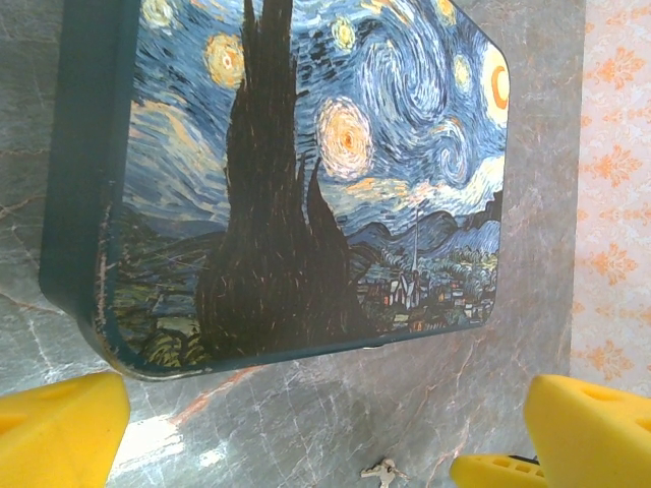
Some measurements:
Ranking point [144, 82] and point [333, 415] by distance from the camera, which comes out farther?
Point [333, 415].
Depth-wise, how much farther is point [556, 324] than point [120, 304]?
17.2 in.
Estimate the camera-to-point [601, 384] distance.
22.7 in.
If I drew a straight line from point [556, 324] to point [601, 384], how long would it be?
6.3 in.
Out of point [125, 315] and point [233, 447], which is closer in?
Point [125, 315].
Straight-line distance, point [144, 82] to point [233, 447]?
6.3 in.
